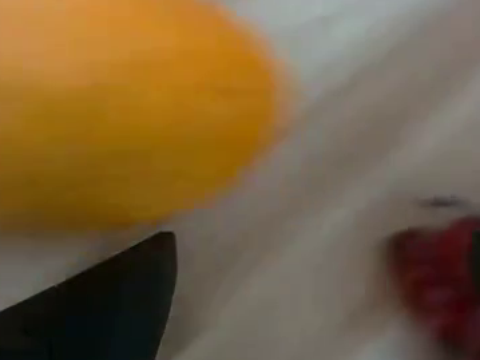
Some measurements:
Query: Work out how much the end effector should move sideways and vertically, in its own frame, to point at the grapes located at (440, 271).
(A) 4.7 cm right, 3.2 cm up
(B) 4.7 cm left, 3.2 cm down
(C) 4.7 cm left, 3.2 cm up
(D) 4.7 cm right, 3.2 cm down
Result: (D)
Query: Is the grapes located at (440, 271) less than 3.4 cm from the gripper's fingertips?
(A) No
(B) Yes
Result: (A)
